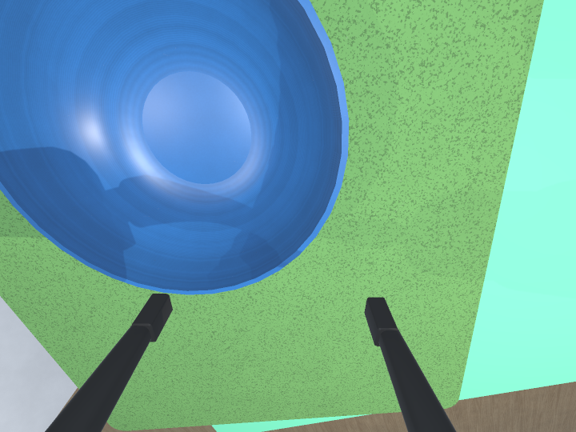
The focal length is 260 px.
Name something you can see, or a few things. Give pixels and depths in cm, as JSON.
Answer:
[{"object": "bowl", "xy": [172, 134], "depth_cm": 16.9}]

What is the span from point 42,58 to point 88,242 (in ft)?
0.318

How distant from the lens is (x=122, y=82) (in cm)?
15.4

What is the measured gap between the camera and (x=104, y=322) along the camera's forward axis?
252 millimetres

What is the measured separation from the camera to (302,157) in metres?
0.156

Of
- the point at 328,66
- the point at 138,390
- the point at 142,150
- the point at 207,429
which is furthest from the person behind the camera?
the point at 207,429

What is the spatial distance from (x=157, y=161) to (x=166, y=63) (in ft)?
0.196

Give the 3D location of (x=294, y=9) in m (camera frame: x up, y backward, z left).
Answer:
(0.081, -0.103, -0.003)

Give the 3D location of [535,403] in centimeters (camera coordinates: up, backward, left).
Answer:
(-104.8, -146.7, -138.3)

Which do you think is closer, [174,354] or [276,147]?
[276,147]

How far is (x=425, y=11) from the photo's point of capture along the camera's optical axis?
0.465 feet

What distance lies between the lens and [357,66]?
154 millimetres

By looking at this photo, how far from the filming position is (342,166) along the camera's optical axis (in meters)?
0.122

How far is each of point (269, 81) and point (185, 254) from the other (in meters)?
0.121

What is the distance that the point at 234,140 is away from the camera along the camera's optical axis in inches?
6.69

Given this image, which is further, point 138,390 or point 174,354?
point 138,390

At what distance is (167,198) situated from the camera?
0.184 meters

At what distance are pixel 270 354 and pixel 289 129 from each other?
0.225 metres
